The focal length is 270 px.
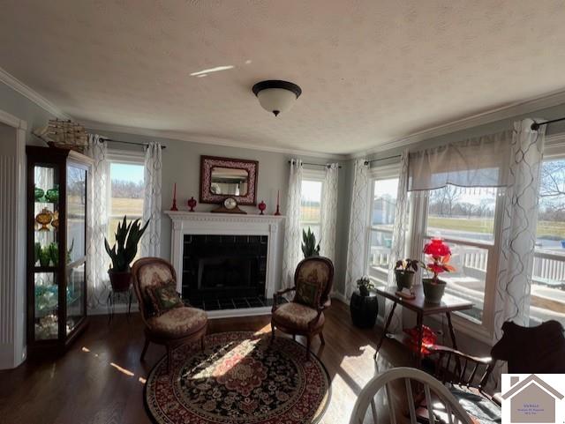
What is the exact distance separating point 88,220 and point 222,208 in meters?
1.63

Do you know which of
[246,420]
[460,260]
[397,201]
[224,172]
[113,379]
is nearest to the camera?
[246,420]

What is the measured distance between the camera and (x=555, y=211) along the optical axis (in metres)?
2.07

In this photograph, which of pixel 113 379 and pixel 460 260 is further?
pixel 460 260

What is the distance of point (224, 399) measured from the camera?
6.91ft

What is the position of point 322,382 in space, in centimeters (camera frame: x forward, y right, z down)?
(239, 36, 151)

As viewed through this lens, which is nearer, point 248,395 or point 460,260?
point 248,395

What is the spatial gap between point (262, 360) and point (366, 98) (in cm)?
260

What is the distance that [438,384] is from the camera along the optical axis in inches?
41.9

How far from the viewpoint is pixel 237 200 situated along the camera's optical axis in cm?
407

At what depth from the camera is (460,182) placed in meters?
2.66

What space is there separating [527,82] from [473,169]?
0.88 metres

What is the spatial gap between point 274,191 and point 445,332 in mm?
2826

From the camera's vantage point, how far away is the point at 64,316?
2.64 metres

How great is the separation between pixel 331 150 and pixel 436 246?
230 cm

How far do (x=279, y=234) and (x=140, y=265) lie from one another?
85.1 inches

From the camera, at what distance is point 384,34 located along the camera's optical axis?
1.39 meters

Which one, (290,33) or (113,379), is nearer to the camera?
(290,33)

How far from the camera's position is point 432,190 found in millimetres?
3049

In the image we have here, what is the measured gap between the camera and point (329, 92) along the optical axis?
2131 millimetres

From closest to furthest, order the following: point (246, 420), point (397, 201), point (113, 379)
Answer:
point (246, 420), point (113, 379), point (397, 201)

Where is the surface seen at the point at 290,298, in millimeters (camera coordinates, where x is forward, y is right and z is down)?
(4348, 121, 1391)

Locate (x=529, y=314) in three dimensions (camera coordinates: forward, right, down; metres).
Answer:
(2.15, 1.96, 0.82)
